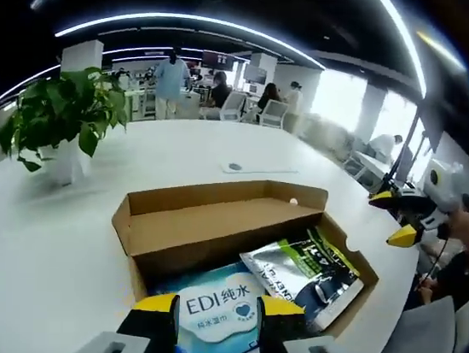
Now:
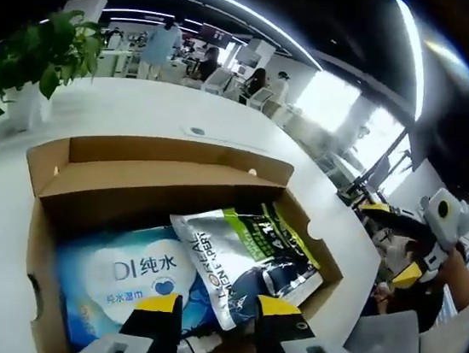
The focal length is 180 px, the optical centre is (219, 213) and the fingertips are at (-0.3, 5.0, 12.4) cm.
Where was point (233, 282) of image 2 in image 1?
[295, 297]
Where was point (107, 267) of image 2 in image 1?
[194, 301]
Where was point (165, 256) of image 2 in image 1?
[239, 286]
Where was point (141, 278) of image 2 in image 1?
[224, 305]
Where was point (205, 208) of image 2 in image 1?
[263, 243]
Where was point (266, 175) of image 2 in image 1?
[305, 203]
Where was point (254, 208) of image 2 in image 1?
[301, 235]
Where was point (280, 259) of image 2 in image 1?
[327, 273]
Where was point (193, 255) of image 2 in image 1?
[263, 282]
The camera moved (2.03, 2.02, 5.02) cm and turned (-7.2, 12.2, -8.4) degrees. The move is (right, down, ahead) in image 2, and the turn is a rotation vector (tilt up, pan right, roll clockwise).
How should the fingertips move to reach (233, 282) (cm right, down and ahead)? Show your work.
Match in image 1: (295, 297)
Lens distortion: too large to triangulate
Depth ≈ 14.7 cm
Right of the camera ≈ 1.3 cm
Down from the camera ≈ 6.0 cm
Offset = (right, down, depth) − fingertips = (1.3, 6.0, 14.7) − (-0.3, 5.0, 12.4) = (1.6, 1.0, 2.3) cm
Between the fingers? no
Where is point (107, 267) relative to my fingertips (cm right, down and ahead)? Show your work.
Match in image 1: (194, 301)
Lens distortion: too large to triangulate
Depth ≈ 13.3 cm
Right of the camera ≈ -10.0 cm
Down from the camera ≈ 4.8 cm
Offset = (right, down, depth) − fingertips = (-10.0, 4.8, 13.3) − (-0.3, 5.0, 12.4) = (-9.7, -0.2, 0.9) cm
Between the fingers? no
